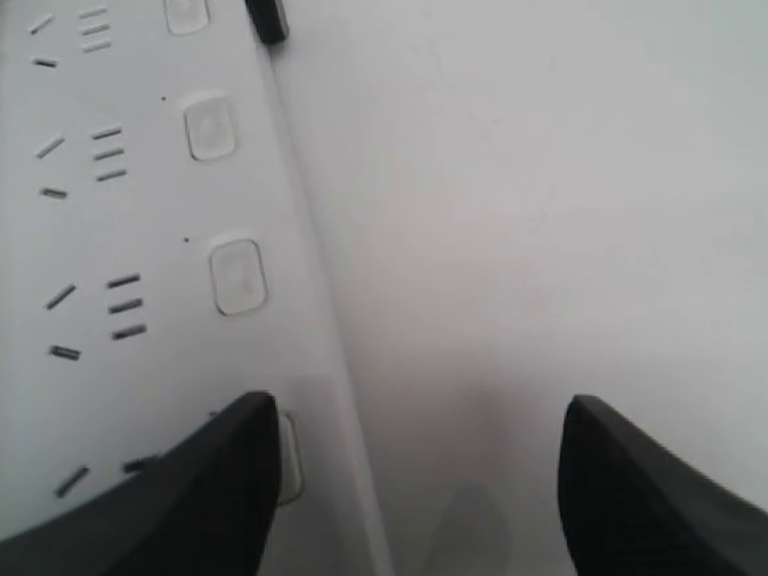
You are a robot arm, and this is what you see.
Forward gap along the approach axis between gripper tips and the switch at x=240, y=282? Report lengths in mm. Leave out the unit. 38
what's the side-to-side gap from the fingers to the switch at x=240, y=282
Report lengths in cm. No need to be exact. left by 4
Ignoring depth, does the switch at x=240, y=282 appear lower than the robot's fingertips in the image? no
